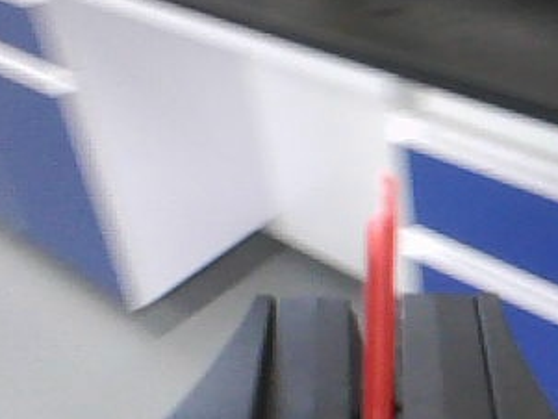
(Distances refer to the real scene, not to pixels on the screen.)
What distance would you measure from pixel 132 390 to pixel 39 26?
0.63 metres

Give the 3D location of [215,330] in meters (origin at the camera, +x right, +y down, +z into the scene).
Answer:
(-0.109, 0.214, 1.682)

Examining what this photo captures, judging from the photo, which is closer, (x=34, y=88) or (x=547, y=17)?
(x=547, y=17)

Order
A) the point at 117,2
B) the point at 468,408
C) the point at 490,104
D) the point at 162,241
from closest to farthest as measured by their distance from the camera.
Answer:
the point at 468,408, the point at 490,104, the point at 117,2, the point at 162,241

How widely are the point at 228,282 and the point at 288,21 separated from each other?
93.7 centimetres

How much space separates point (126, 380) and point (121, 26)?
23.95 inches

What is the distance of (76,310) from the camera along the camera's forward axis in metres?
1.81

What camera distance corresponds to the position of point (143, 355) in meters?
1.67

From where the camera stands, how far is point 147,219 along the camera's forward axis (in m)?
1.60

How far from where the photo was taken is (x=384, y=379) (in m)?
0.10

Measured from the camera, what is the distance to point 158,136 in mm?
1545

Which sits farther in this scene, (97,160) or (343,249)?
(343,249)

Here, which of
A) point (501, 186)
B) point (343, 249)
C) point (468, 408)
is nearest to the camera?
point (468, 408)

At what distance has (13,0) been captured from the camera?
136.5 centimetres

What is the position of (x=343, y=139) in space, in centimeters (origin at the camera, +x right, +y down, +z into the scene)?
(11.2, -12.0, 157.6)

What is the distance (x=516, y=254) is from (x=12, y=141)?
1.09m

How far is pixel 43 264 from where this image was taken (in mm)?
1946

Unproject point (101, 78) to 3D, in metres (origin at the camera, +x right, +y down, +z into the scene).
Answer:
(-0.269, -0.201, 1.424)

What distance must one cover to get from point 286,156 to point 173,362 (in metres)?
0.42

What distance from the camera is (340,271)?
1753 mm

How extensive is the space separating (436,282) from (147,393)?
0.78 m

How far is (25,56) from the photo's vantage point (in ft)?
4.77
